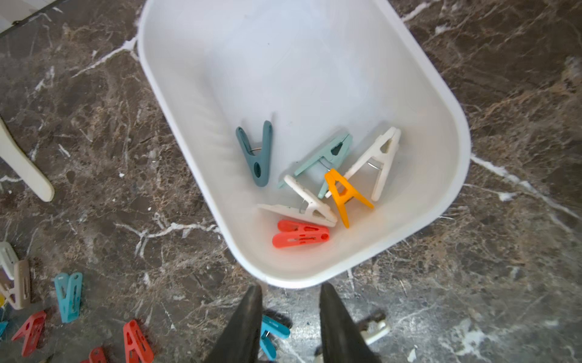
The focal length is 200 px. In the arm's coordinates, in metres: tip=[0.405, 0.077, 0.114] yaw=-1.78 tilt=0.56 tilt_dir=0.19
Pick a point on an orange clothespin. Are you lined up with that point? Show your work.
Orange clothespin: pixel (298, 233)
Where the gripper would land: (307, 261)
Error right in the picture ~ -0.012 m
Error up in the picture ~ 0.014 m
Picture right, in the arm's axes = (cos(yaw), sin(yaw)) = (cos(-1.78), sin(-1.78)) = (-0.208, -0.978)
Picture up, in the arm's axes = (-sin(yaw), cos(yaw)) = (0.978, -0.208)
Move = error right * picture right + error up * picture up = -0.012 * (-0.208, -0.978) + 0.014 * (0.978, -0.208) = (0.016, 0.009) m
Goal = tip + move = (0.405, 0.077) + (0.016, 0.009) = (0.421, 0.086) m
Distance to move = sqrt(0.016**2 + 0.009**2) = 0.018 m
Lined up (within 0.02 m)? 0.018 < 0.02, so yes
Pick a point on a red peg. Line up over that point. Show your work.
Red peg: pixel (138, 351)
Where the gripper would land: (307, 261)
Error right in the picture ~ -0.198 m
Error up in the picture ~ -0.122 m
Picture right, in the arm's axes = (cos(yaw), sin(yaw)) = (cos(-1.78), sin(-1.78)) = (-0.208, -0.978)
Picture up, in the arm's axes = (-sin(yaw), cos(yaw)) = (0.978, -0.208)
Move = error right * picture right + error up * picture up = -0.198 * (-0.208, -0.978) + (-0.122) * (0.978, -0.208) = (-0.078, 0.219) m
Goal = tip + move = (0.405, 0.077) + (-0.078, 0.219) = (0.327, 0.296) m
Distance to move = sqrt((-0.078)**2 + 0.219**2) = 0.232 m
Already lined up (within 0.02 m)? 0.232 >= 0.02, so no
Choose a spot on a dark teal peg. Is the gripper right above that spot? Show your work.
Dark teal peg: pixel (259, 161)
Where the gripper would land: (307, 261)
Error right in the picture ~ -0.051 m
Error up in the picture ~ 0.072 m
Picture right, in the arm's axes = (cos(yaw), sin(yaw)) = (cos(-1.78), sin(-1.78)) = (-0.208, -0.978)
Picture up, in the arm's axes = (-sin(yaw), cos(yaw)) = (0.978, -0.208)
Move = error right * picture right + error up * picture up = -0.051 * (-0.208, -0.978) + 0.072 * (0.978, -0.208) = (0.081, 0.035) m
Goal = tip + move = (0.405, 0.077) + (0.081, 0.035) = (0.486, 0.112) m
Distance to move = sqrt(0.081**2 + 0.035**2) = 0.088 m
Lined up (within 0.02 m)? 0.088 >= 0.02, so no
